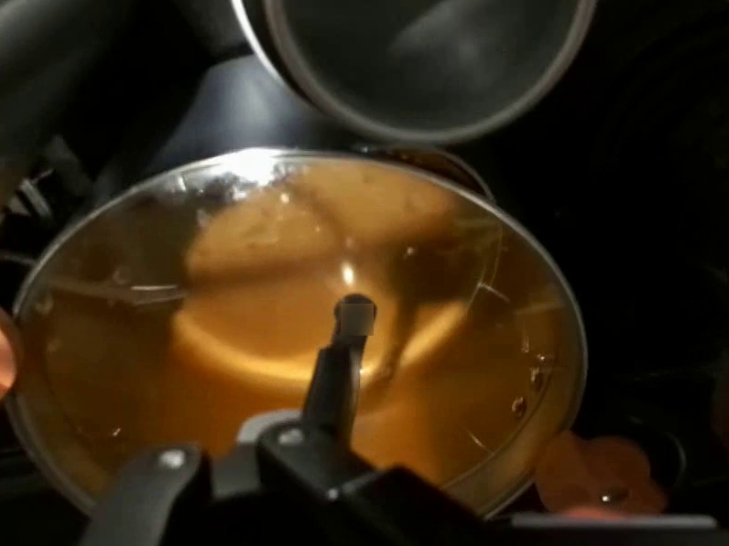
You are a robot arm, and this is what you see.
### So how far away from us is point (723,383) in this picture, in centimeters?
Its depth is about 15.1 cm.

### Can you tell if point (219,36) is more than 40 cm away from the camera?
no

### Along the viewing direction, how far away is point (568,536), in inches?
3.6 in.

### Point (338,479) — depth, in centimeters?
I'd say 9.8 cm.

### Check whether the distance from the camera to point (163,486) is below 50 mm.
no

